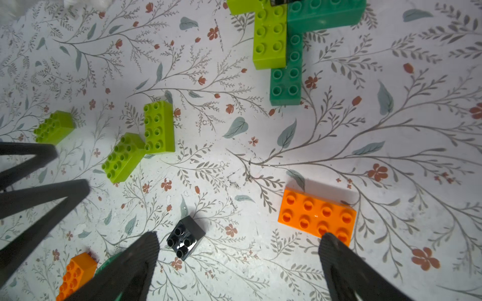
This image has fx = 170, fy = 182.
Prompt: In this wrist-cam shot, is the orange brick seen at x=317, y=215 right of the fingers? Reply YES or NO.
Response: YES

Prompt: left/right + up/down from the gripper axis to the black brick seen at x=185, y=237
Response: Left 6.5 cm, down 9.2 cm

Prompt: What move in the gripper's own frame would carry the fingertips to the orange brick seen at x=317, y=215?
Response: Right 7.3 cm, down 3.7 cm, forward 5.4 cm

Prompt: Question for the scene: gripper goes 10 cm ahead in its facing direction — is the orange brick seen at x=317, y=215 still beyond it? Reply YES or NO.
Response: NO

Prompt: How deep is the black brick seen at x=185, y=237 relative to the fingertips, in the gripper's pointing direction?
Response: 7.2 cm

